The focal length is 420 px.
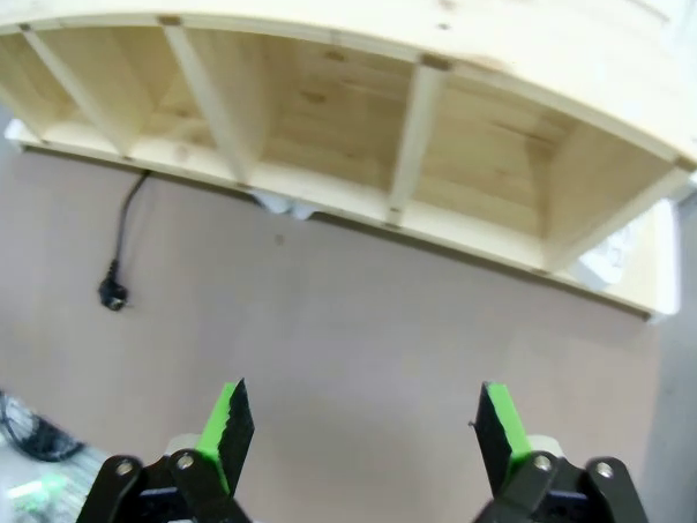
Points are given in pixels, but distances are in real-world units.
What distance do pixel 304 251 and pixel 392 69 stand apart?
0.857 ft

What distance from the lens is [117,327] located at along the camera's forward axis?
0.51 meters

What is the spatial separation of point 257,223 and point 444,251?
254 mm

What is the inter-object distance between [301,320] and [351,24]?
36.6cm

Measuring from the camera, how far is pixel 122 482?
81 millimetres

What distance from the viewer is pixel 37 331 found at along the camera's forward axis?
50.2cm

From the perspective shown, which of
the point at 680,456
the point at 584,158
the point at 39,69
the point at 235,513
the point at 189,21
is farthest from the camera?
the point at 680,456

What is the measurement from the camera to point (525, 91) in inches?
9.04

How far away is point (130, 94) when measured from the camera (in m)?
0.47

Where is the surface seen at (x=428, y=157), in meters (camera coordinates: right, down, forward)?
(0.101, -0.132, 0.511)

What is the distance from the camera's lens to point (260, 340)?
50.8 cm

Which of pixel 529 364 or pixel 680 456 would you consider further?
pixel 680 456

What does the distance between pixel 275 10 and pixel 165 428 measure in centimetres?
48.1

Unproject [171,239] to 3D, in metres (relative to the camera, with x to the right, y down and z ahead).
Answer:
(-0.247, -0.032, 0.548)

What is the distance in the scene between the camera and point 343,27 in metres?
0.23

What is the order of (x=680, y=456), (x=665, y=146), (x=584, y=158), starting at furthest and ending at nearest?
(x=680, y=456)
(x=584, y=158)
(x=665, y=146)

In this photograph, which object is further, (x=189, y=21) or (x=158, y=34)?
(x=158, y=34)

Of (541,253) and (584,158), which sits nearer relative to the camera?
(584,158)

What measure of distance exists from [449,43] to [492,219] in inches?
11.54

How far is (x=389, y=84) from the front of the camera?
513 millimetres

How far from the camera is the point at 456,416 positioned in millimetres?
481

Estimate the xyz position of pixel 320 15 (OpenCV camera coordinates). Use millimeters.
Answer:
(-18, -157, 234)

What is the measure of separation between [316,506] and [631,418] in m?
0.46
